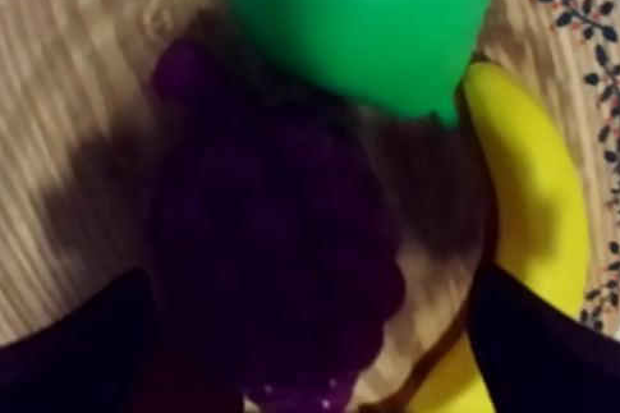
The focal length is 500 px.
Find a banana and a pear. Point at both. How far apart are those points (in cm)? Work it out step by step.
Banana: at (534, 201), depth ≈ 14.4 cm
Pear: at (361, 10), depth ≈ 9.9 cm
Difference in the image plane ≈ 7.0 cm
Depth difference = 14.4 - 9.9 = 4.5 cm
Total distance = sqrt(difference in the image plane^2 + depth difference^2) = sqrt(7.0^2 + 4.5^2) = 8.3 cm
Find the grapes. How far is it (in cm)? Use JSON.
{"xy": [270, 239], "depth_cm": 11.5}
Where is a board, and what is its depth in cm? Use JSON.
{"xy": [28, 124], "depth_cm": 13.5}
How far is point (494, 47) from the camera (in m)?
0.155
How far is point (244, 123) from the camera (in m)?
0.114
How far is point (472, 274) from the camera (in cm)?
17.9
